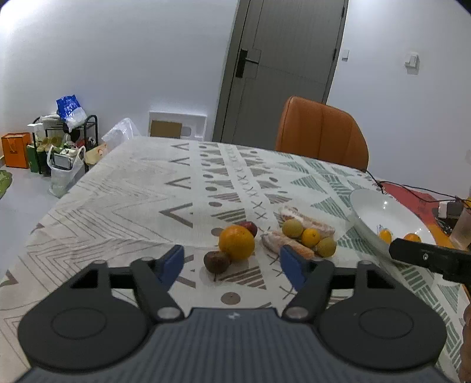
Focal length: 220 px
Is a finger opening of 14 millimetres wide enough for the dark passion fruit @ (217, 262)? No
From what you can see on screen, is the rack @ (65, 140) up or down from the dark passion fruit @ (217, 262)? Up
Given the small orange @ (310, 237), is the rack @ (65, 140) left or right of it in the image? Left
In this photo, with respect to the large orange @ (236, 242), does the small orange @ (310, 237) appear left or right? Right
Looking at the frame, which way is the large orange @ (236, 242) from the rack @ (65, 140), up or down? Down
